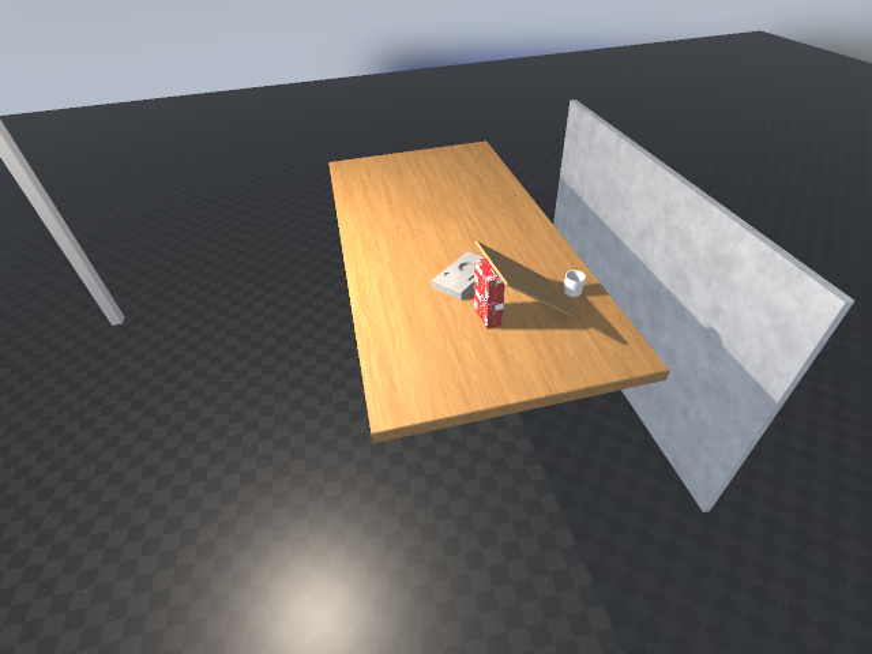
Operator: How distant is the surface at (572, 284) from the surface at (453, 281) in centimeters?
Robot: 26.2
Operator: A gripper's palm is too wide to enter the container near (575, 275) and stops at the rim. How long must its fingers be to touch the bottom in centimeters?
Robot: 4.0
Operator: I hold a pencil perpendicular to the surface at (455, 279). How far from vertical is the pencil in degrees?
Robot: 1
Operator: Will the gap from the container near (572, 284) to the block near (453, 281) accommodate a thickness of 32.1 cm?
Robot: no
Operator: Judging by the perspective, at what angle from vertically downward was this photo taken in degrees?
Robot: 48
